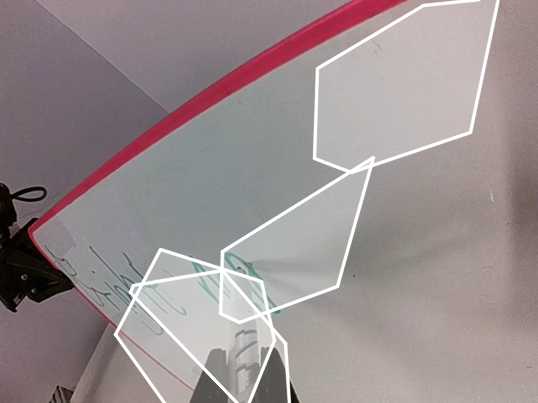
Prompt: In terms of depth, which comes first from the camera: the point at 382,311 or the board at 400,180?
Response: board at 400,180

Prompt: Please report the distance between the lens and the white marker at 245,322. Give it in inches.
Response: 4.3

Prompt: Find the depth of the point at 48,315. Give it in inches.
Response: 24.3

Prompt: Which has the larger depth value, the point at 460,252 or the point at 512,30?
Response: point at 460,252

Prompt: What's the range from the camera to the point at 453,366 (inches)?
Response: 6.0

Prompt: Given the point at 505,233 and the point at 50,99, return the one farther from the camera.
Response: point at 50,99

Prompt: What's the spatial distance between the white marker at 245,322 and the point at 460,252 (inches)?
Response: 3.2

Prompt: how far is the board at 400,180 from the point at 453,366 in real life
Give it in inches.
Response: 5.0

